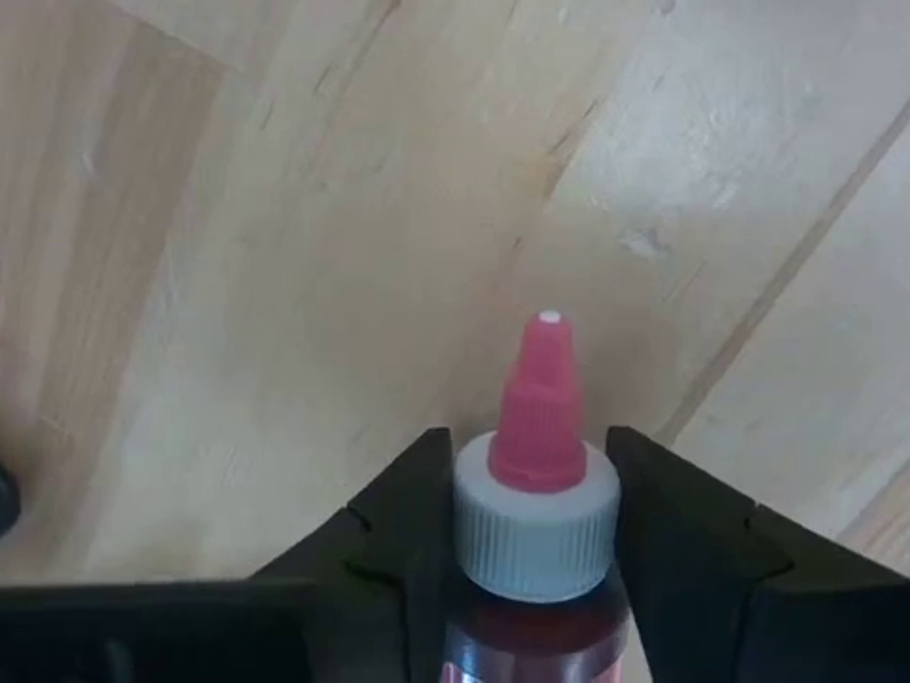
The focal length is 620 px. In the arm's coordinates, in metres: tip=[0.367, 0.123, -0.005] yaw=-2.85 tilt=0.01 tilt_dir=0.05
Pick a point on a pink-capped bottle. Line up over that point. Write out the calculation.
Pink-capped bottle: pixel (537, 627)
Where the gripper would land: (529, 449)
Error right in the image ≈ -0.001 m
Error up in the image ≈ -0.013 m
Image right, in the arm's axes = (cos(yaw), sin(yaw)) = (cos(-2.85), sin(-2.85)) = (-0.958, -0.287)
Image up, in the arm's axes = (-sin(yaw), cos(yaw)) = (0.287, -0.958)
Move = error right · image right + error up · image up = -0.001 · (-0.958, -0.287) + (-0.013) · (0.287, -0.958) = (-0.003, 0.013) m
New position = tip + move = (0.367, 0.123) + (-0.003, 0.013) = (0.364, 0.136) m
Distance to move = √((-0.003)² + 0.013²) = 0.013 m
Lined up to begin with (within 0.02 m)? 0.013 < 0.02, so yes
